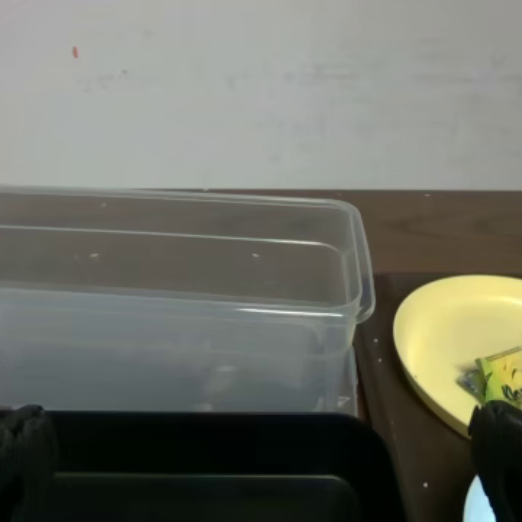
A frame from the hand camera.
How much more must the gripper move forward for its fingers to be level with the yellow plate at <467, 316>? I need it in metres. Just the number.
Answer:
0.251
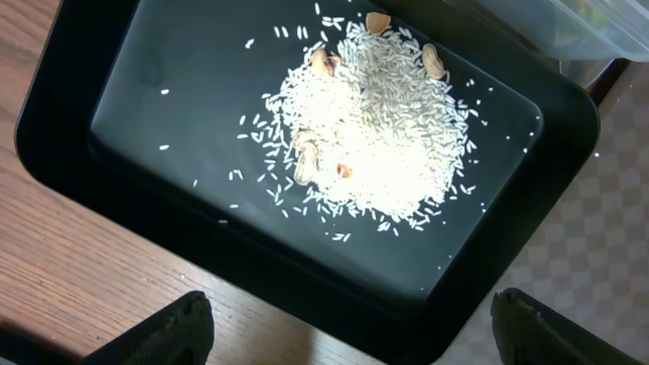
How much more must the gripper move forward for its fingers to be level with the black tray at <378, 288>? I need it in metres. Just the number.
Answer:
0.125
